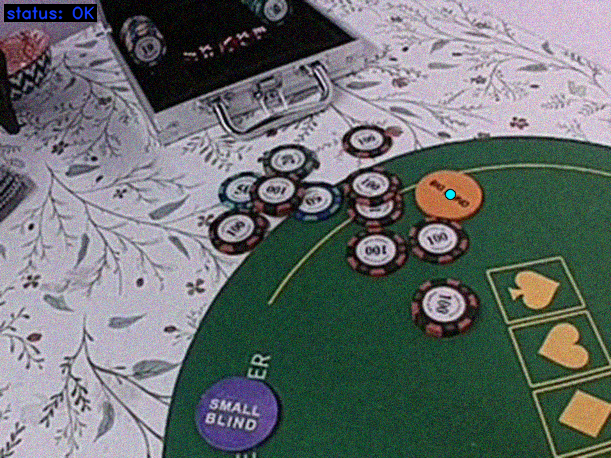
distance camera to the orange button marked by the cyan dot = 419 millimetres
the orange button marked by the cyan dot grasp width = 48 millimetres
